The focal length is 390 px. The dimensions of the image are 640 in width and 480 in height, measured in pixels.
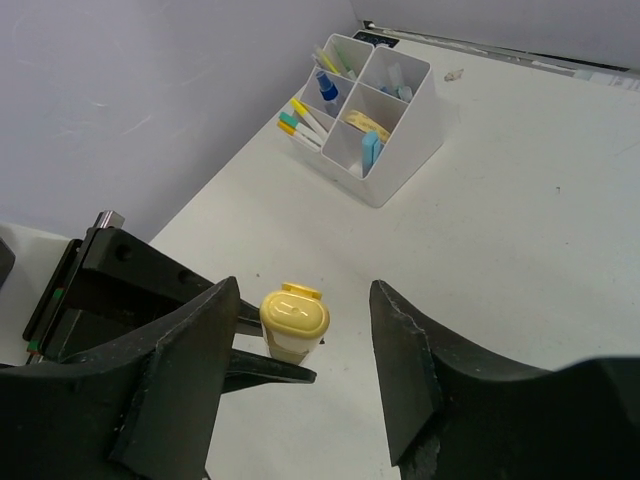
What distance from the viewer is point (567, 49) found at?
1.847 ft

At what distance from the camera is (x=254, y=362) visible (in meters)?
0.196

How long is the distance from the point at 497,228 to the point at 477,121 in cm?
18.1

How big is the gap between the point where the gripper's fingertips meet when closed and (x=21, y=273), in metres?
0.125

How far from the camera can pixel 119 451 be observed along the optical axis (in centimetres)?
6.6

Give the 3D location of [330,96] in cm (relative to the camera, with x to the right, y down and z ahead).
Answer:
(1.4, -21.3, 55.7)

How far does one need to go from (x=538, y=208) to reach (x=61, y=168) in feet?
2.264

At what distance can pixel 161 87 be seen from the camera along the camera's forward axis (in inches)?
25.53

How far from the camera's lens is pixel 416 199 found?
0.535 metres

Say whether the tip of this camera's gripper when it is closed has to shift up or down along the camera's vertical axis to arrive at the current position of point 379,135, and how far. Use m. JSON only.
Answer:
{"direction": "up", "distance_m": 0.157}

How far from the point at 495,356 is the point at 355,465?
385mm

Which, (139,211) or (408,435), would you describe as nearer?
(408,435)

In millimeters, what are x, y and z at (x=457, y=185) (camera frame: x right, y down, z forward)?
(182, -80, 520)

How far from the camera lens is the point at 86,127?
1.994ft

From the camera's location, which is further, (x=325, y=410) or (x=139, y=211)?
(x=139, y=211)

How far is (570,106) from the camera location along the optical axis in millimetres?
509

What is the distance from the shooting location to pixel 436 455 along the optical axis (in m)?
0.071

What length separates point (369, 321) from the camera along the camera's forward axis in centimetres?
47.7

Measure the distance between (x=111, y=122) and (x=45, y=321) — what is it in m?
0.561

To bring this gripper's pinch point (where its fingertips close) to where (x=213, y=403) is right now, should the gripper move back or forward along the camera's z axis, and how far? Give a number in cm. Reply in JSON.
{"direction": "back", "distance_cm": 3.3}

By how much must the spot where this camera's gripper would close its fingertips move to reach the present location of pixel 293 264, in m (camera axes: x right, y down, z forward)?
(-0.032, 0.010, 0.416)

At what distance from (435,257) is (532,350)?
148 mm

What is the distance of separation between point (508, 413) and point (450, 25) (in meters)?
0.768

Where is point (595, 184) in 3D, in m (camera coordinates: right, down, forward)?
(0.317, -0.071, 0.446)

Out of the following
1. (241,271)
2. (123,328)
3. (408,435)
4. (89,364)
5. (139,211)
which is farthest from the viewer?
(139,211)

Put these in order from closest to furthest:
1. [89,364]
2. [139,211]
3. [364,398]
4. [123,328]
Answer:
[89,364] < [123,328] < [364,398] < [139,211]

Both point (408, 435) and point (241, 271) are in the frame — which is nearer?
point (408, 435)
